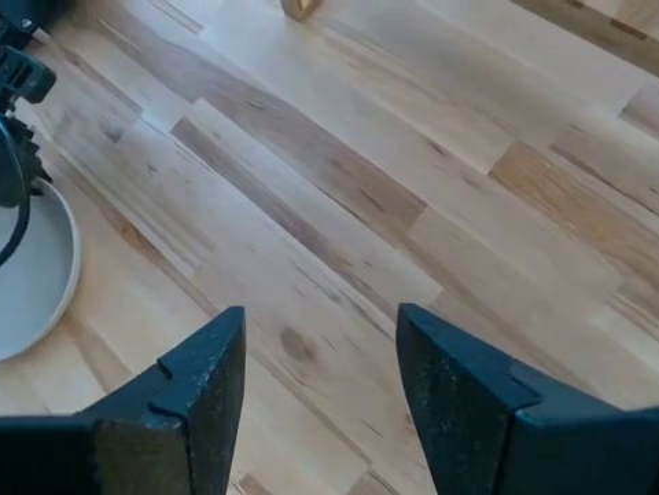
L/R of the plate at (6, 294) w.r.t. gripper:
Left
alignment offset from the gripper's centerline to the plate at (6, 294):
Left: 0.284 metres, then down: 0.141 metres
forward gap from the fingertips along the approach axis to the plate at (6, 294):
0.297 metres
